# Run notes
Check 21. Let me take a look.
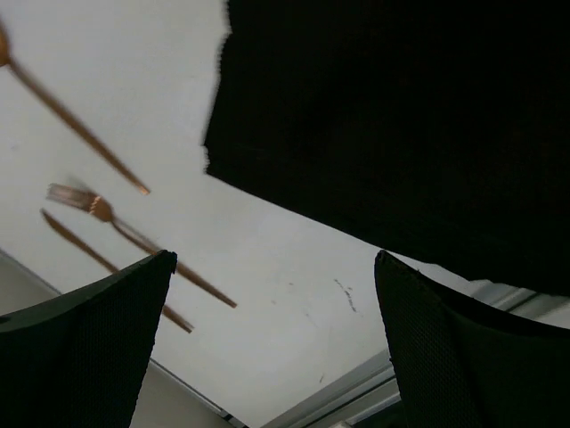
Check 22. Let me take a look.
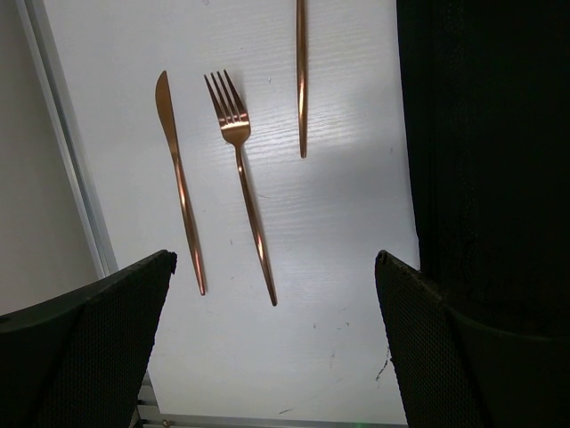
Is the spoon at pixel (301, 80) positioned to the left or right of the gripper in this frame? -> right
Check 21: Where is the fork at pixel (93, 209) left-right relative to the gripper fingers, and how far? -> 0.188 metres left
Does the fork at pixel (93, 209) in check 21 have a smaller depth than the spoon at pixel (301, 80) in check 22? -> no
